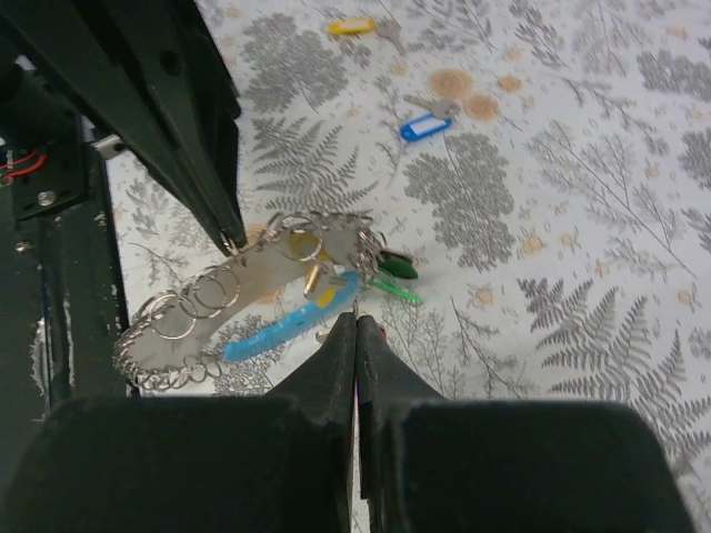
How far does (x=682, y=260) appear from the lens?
317mm

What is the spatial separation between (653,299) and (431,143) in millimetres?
212

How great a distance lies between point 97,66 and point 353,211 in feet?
0.737

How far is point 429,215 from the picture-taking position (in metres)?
0.355

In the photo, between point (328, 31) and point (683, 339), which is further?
point (328, 31)

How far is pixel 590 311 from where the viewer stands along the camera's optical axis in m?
0.310

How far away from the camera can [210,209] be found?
0.192m

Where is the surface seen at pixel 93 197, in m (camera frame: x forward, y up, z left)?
(0.403, 0.070, 0.248)

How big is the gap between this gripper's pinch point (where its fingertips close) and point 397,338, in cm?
17.5

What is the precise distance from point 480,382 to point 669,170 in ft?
0.766

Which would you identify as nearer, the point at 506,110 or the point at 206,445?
the point at 206,445

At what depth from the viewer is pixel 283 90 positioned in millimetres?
428

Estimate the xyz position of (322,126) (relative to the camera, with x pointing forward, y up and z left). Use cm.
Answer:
(40.5, 13.6, 3.4)

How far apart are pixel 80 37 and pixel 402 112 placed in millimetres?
287

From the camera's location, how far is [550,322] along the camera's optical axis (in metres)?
0.311

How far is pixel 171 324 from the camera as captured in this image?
0.230 meters

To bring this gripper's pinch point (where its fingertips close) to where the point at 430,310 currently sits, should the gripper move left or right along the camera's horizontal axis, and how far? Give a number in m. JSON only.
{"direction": "right", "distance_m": 0.054}

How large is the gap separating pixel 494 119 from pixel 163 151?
300 mm

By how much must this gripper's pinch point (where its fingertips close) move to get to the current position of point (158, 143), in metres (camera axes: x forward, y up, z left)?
(0.030, 0.072, 0.083)

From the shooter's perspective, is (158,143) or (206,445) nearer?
(206,445)

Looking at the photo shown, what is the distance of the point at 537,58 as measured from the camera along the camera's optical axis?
40.7 cm

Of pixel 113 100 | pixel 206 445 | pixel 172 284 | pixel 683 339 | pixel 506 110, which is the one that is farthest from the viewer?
pixel 506 110

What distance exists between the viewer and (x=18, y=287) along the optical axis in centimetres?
37.0

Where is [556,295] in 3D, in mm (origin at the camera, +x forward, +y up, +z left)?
(318, -18, -144)

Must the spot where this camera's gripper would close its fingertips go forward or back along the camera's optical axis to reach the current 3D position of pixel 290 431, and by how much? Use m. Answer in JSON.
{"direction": "back", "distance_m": 0.114}

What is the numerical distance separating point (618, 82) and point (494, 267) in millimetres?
217

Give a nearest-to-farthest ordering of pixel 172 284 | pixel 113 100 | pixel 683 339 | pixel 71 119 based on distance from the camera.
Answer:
pixel 113 100 < pixel 683 339 < pixel 172 284 < pixel 71 119
